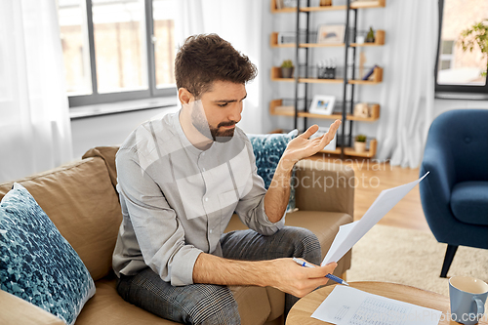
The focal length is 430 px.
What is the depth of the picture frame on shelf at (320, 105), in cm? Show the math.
Edges: (310, 104), (334, 104)
True size: about 24.6 cm
Size in pixels = 334 - 310 = 24 px
Depth = focal length * true size / size in pixels = 430 * 24.6 / 24 = 440.8 cm
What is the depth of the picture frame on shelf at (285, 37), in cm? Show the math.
Edges: (277, 37), (295, 37)
True size: about 18.9 cm
Size in pixels = 295 - 277 = 18 px
Depth = focal length * true size / size in pixels = 430 * 18.9 / 18 = 451.5 cm
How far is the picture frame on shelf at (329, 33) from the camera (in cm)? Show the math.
Edges: (317, 34), (344, 34)
True size: about 26.9 cm
Size in pixels = 344 - 317 = 27 px
Depth = focal length * true size / size in pixels = 430 * 26.9 / 27 = 428.4 cm
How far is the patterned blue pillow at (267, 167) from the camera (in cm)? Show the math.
Edges: (279, 133), (287, 211)
True size: about 34.8 cm
Size in pixels = sqrt((287 - 279)^2 + (211 - 133)^2) = 78 px
Depth = focal length * true size / size in pixels = 430 * 34.8 / 78 = 191.8 cm
